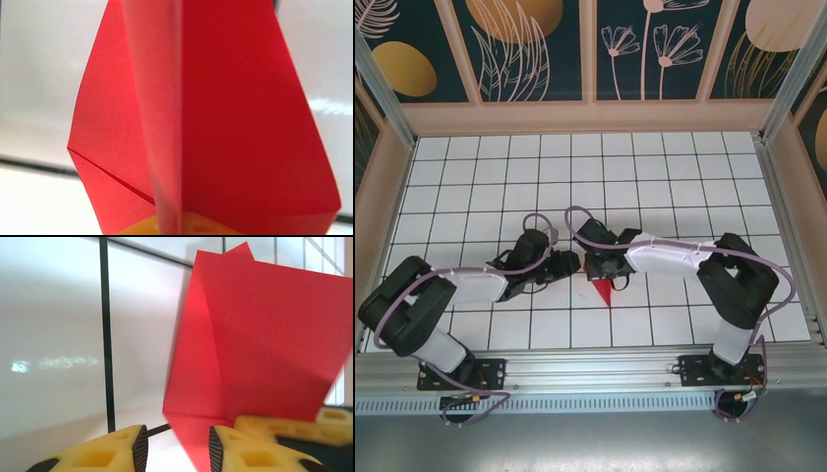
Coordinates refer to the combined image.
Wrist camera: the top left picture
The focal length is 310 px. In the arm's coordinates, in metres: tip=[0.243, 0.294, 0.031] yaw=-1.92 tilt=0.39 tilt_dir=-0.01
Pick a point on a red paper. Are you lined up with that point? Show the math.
Red paper: pixel (238, 123)
Going straight down, the gripper lands at: (180, 214)
Gap right in the image ≈ 0.019 m
Gap up in the image ≈ 0.032 m
Image right, in the arm's axes = (cos(yaw), sin(yaw)) = (cos(-1.92), sin(-1.92)) = (-0.342, -0.940)
Image up, in the arm's axes = (-sin(yaw), cos(yaw)) = (0.940, -0.342)
Move = gap right × image right + gap up × image up = 0.019 × (-0.342, -0.940) + 0.032 × (0.940, -0.342) = (0.024, -0.029) m
Target = tip + move = (0.243, 0.294) + (0.024, -0.029) = (0.267, 0.265) m
Distance to move = √(0.024² + (-0.029)²) = 0.038 m
Lined up (within 0.02 m)? 0.038 ≥ 0.02, so no
